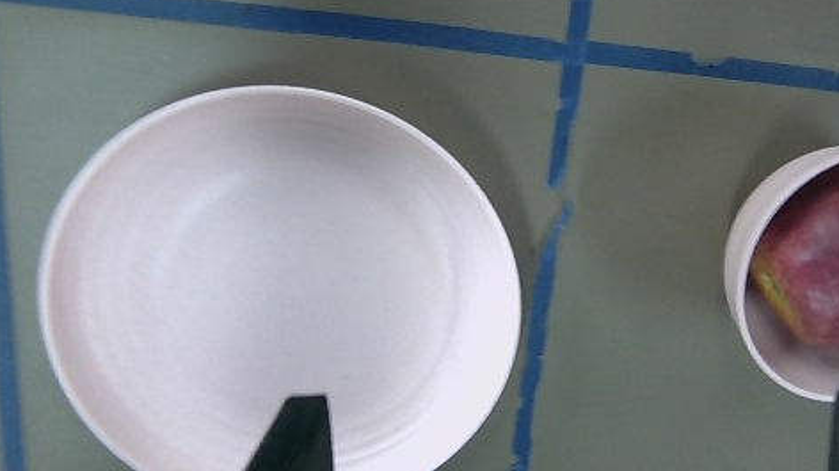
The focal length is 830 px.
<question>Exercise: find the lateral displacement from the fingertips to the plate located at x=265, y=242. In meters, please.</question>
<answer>left by 0.128 m</answer>
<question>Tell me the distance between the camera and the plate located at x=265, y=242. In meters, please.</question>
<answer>0.365 m</answer>
